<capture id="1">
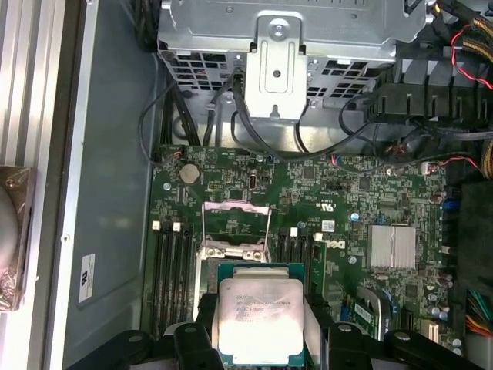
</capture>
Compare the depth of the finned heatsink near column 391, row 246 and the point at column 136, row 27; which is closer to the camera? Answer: point at column 136, row 27
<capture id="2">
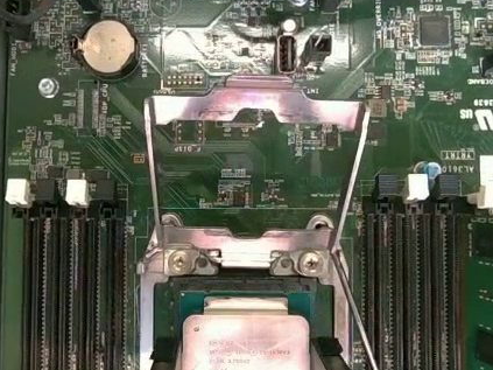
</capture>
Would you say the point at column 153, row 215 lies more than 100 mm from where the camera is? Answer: yes
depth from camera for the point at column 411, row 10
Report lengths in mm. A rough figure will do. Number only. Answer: 177
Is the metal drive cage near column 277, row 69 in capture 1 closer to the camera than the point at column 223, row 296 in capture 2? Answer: no
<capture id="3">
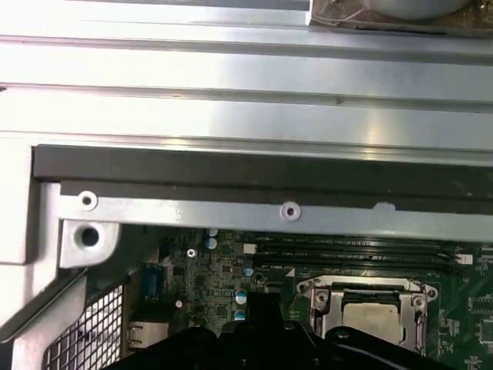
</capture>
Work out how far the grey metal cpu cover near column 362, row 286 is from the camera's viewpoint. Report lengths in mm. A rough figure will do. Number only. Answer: 218
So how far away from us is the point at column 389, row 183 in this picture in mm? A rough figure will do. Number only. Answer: 74
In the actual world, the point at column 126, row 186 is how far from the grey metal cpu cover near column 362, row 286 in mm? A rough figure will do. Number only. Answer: 196
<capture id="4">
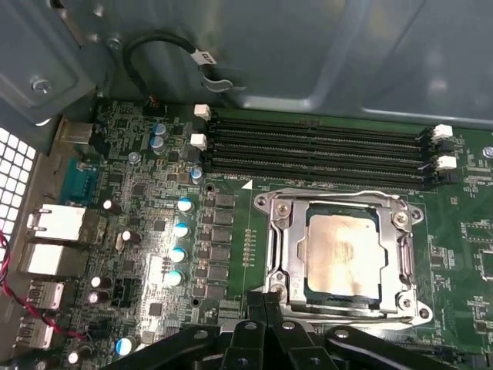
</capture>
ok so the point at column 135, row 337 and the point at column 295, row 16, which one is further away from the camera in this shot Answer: point at column 135, row 337
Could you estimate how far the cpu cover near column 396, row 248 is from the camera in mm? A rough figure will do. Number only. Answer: 171
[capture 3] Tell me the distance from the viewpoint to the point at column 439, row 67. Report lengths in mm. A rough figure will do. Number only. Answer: 250
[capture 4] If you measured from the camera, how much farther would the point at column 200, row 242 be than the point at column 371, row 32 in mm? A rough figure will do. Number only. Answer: 38
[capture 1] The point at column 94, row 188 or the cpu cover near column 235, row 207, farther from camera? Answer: cpu cover near column 235, row 207
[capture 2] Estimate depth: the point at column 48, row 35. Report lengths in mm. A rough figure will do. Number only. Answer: 171
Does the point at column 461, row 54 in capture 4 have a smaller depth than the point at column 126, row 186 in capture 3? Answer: no
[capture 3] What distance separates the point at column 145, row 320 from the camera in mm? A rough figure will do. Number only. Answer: 193
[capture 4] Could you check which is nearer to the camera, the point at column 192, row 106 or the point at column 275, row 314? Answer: point at column 275, row 314
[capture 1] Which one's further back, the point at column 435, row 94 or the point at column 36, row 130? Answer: point at column 36, row 130
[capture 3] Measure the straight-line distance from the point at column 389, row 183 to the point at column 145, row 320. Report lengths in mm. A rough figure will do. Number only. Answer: 177
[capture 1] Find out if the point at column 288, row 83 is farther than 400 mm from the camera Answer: no
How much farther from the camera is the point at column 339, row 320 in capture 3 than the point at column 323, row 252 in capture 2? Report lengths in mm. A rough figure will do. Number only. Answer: 44
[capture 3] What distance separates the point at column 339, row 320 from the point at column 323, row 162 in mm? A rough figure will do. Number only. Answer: 177
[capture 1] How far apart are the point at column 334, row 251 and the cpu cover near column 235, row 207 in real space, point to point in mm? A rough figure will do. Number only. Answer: 110
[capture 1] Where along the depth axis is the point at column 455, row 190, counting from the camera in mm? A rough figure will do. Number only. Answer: 299
